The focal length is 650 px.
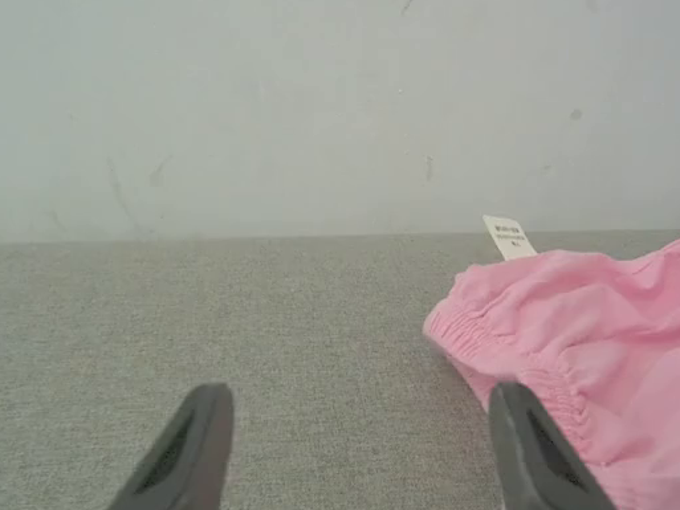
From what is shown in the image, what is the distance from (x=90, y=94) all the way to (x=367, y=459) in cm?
41.0

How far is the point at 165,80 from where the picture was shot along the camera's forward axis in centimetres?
53.0

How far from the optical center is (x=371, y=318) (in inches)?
12.62

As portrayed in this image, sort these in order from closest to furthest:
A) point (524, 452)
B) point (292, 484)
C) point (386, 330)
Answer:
point (524, 452) → point (292, 484) → point (386, 330)

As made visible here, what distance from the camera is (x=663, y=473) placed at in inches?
7.55

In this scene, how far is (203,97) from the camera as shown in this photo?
0.54 meters

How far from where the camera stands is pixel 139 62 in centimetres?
52.1

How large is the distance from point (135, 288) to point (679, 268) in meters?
0.28

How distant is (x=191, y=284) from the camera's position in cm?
35.8

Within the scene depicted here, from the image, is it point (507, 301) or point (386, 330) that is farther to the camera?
point (386, 330)

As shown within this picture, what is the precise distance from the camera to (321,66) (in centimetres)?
53.3

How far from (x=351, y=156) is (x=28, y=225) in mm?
281

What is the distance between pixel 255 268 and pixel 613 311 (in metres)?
0.19

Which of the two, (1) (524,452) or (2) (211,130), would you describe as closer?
(1) (524,452)

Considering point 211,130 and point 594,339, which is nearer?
point 594,339

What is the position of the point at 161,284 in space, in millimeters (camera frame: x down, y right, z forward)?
(16, -96, 359)

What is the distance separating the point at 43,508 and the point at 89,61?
389 millimetres

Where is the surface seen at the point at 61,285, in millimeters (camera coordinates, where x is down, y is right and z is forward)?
(17, -149, 362)

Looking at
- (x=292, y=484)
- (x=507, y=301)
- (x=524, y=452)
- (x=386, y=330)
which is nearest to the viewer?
(x=524, y=452)

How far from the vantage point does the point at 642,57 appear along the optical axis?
1.797ft

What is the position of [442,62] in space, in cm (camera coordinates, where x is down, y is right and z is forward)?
(-15.4, 8.1, 53.9)

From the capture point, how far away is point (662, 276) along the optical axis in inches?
12.13

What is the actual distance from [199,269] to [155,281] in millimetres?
25
